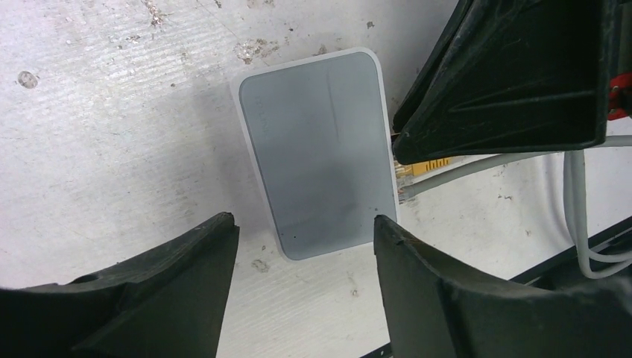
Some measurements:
fingertips to the switch located at (320,149) along approach axis (m) = 0.031
the switch located at (320,149) horizontal offset from tool tip (m) = 0.008 right
